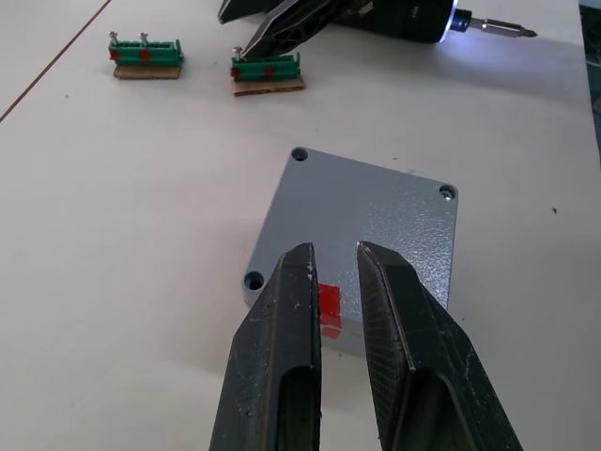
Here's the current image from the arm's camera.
Prompt: Depth of the flat lid at x=367, y=216 from the viewer in inches? Leave out the unit.
Response: 6.1

Prompt: Estimate the distance that separates the spot at x=281, y=95 and the flat lid at x=367, y=216. Report lengths in inches. Leave out the unit.
Response: 5.8

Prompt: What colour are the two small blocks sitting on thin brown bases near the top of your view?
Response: Green

Prompt: What's the distance to the spot at x=262, y=352 from the camera position in inches? Leave out the unit.
Response: 2.5

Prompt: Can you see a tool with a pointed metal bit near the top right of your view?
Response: Yes, a dark tool with a pointed metal bit is lying near the top right.

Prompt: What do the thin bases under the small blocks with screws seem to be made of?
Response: They seem to be made of wood or a wood-like board.

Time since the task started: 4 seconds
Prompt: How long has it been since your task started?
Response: 4 seconds

